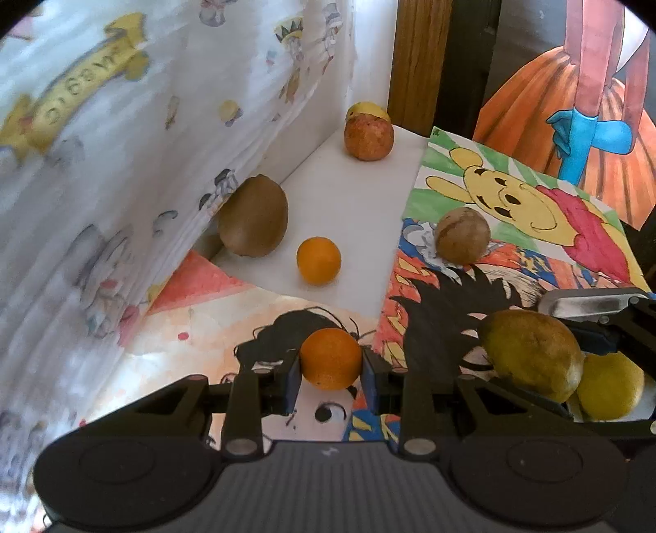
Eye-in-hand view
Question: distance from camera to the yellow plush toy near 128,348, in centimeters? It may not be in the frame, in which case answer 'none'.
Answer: none

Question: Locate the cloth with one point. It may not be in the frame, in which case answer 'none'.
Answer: 122,163

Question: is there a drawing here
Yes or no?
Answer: Yes

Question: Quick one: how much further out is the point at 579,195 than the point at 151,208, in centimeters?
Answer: The point at 579,195 is 23.1 cm farther back.

